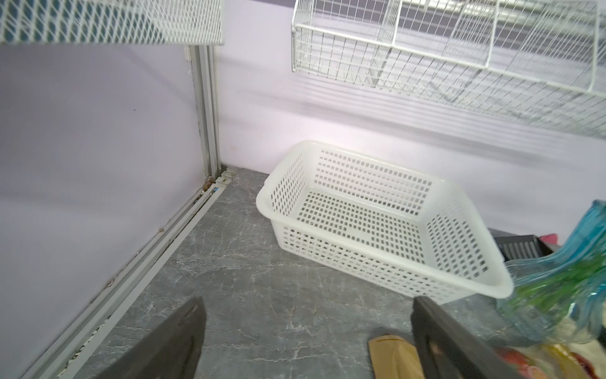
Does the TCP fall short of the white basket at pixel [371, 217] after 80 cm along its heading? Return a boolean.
false
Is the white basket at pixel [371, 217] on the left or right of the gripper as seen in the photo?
Right, I think.
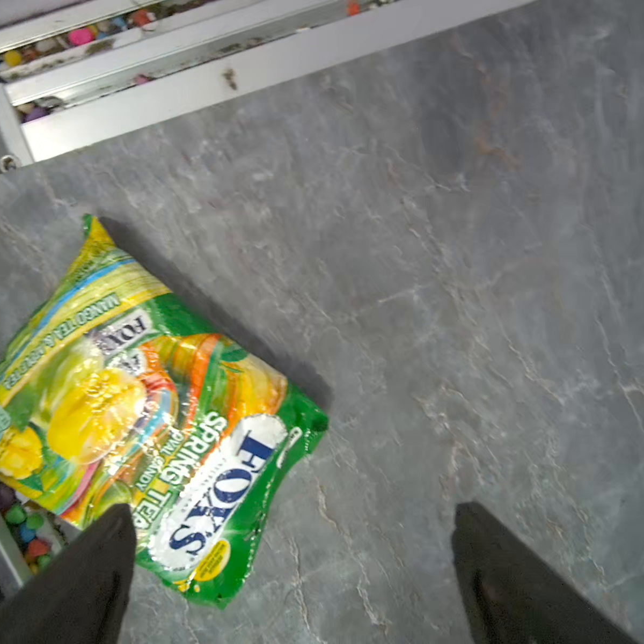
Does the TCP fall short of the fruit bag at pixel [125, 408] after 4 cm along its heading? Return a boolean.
true
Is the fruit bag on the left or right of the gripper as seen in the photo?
Left, I think.
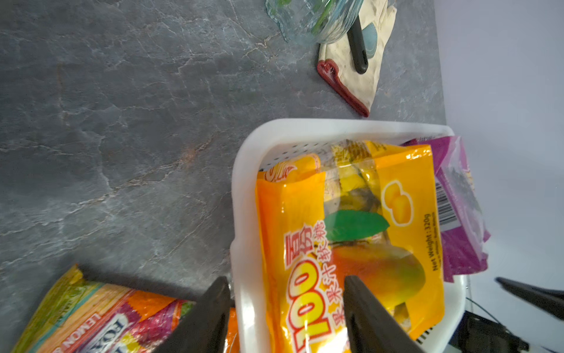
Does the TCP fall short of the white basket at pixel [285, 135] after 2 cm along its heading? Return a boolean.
true
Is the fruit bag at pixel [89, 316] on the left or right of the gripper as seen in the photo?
Left, I think.
